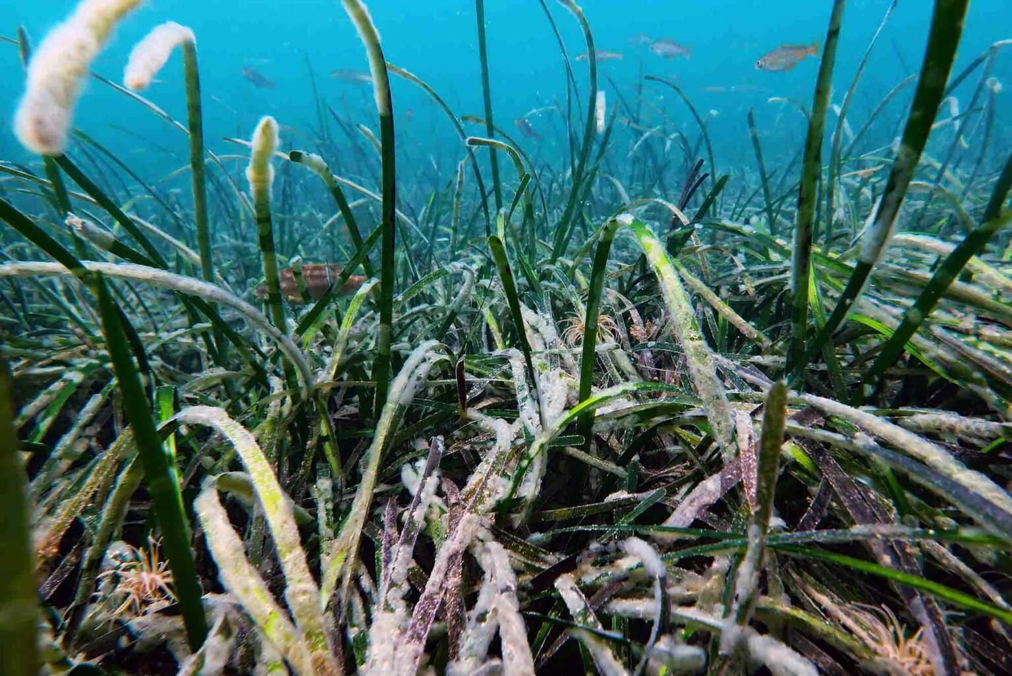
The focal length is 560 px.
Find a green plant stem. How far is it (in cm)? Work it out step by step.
Location: (157, 470)
Edge pixels: (99, 277), (199, 647)
Apparent size = √((199 − 99)² + (647 − 277)²) = 383 px
Real size ≈ 13.0 cm
Distance from the camera = focal length × real size / apparent size = 560 × 13.0 / 383 = 19.0 cm
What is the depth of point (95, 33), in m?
0.152
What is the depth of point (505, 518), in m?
0.271
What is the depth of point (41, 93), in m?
0.147
